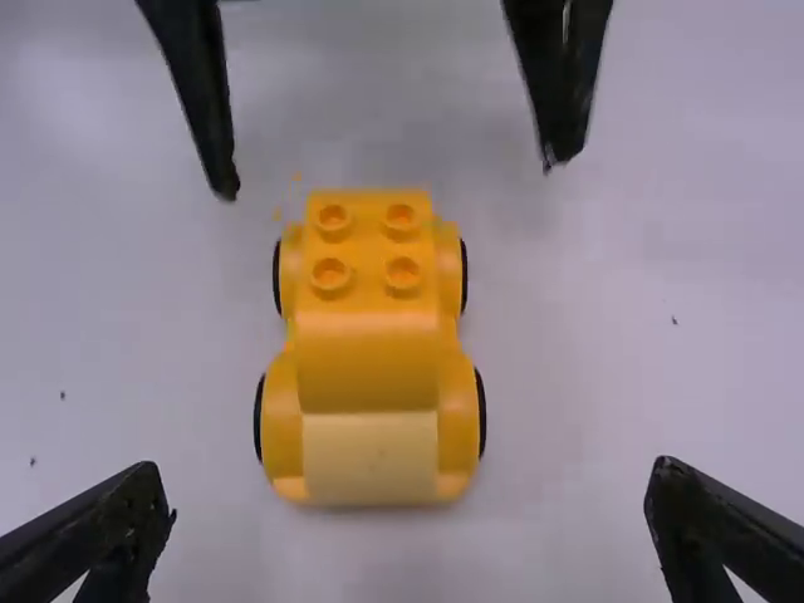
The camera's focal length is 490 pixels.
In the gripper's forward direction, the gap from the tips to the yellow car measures 2.3 cm.
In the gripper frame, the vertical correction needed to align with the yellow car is 1.6 cm up.
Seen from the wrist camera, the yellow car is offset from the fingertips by 0.9 cm left.
